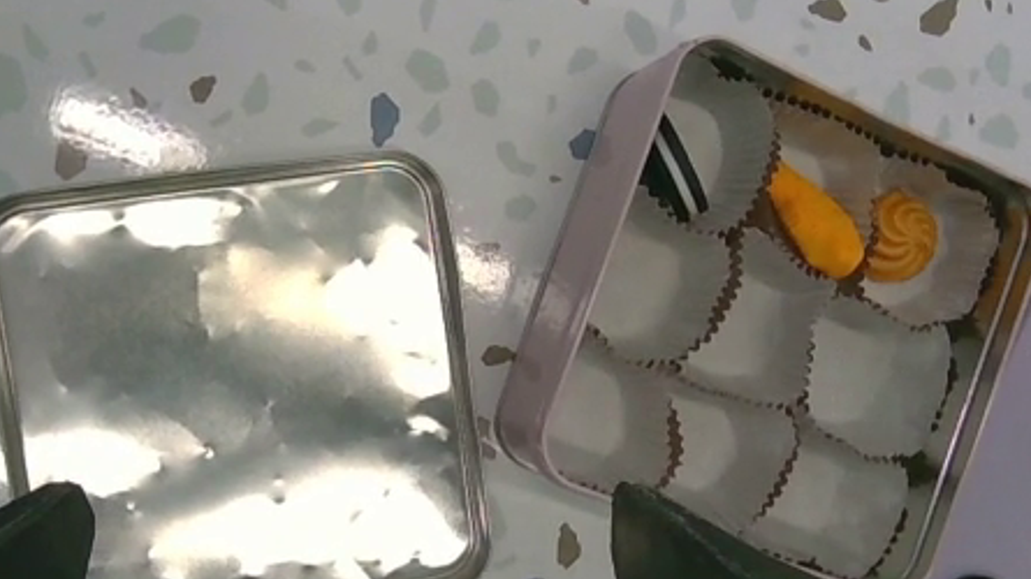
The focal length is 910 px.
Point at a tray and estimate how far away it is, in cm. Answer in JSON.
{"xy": [230, 346], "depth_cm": 36.5}
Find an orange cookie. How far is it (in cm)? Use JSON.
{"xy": [904, 246], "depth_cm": 39.9}
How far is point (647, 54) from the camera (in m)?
0.393
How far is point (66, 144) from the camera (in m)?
0.351
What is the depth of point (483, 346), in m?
0.385
